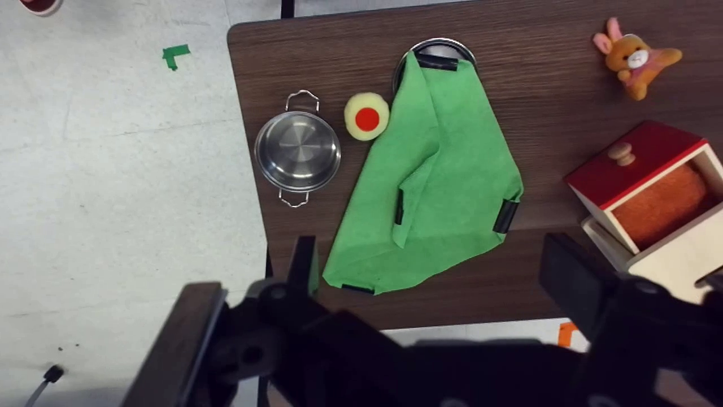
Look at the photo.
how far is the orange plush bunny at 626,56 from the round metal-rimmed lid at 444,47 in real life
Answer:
20.1 cm or so.
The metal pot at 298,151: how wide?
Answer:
Just about 10.1 cm.
